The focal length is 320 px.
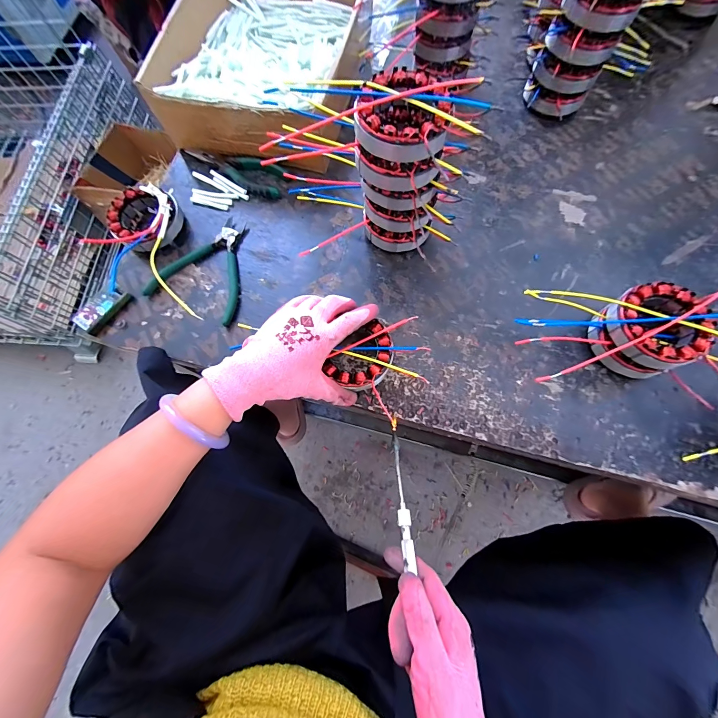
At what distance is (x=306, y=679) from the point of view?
31.2 cm

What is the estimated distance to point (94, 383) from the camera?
0.991 metres

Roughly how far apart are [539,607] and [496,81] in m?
0.747

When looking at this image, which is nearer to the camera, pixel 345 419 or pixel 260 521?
pixel 260 521

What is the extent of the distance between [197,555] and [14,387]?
1116 millimetres

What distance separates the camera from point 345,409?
75.4 centimetres

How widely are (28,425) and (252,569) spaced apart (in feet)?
3.505

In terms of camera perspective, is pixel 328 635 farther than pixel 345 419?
No

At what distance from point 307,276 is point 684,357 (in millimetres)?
403

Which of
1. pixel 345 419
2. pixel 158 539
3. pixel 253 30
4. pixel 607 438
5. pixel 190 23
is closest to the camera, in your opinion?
pixel 158 539

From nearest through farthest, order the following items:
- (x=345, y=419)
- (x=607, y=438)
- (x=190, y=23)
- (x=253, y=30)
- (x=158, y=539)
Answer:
(x=158, y=539) < (x=607, y=438) < (x=190, y=23) < (x=253, y=30) < (x=345, y=419)

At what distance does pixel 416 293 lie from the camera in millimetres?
402

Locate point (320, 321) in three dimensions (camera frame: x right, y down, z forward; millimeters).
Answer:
(-37, -37, 309)

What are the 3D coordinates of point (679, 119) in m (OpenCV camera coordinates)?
(0.476, -0.356, 0.476)

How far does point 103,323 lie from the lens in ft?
1.284

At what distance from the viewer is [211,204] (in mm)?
443

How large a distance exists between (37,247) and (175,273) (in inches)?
25.12

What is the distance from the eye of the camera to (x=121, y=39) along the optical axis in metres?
0.767

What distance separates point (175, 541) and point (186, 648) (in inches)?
3.83

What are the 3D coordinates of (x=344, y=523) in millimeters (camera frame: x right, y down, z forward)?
(-39, 426, 830)

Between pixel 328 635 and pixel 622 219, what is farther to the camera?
pixel 622 219

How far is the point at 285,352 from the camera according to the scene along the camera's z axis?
0.944 feet

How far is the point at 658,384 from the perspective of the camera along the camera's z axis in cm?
35.5
